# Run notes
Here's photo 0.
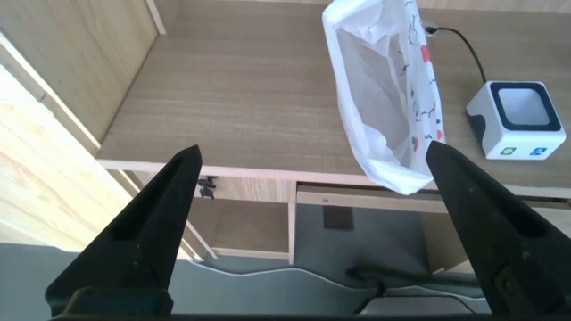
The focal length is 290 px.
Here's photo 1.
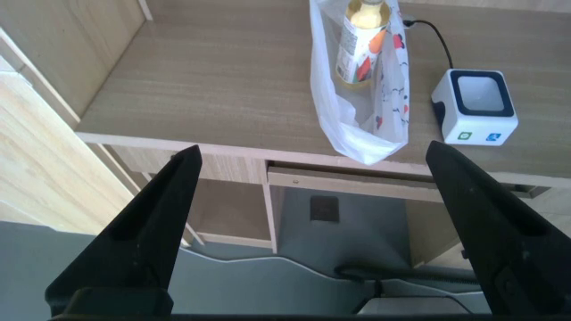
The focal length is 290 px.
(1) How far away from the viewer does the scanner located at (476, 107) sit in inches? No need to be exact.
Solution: ~18 inches.
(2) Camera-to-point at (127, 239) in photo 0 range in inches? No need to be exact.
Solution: ~3 inches.
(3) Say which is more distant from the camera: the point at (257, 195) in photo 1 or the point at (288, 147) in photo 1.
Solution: The point at (257, 195) in photo 1.
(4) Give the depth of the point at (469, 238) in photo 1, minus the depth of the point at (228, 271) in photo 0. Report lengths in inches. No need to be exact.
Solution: -38 inches.
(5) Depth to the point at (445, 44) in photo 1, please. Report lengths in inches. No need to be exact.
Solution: ~25 inches.
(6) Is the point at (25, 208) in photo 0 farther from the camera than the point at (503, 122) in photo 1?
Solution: Yep.
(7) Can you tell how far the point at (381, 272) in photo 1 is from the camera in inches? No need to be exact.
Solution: ~41 inches.
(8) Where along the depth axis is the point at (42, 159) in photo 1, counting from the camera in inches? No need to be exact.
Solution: ~24 inches.
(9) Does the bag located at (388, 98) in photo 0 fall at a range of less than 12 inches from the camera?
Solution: Nope.
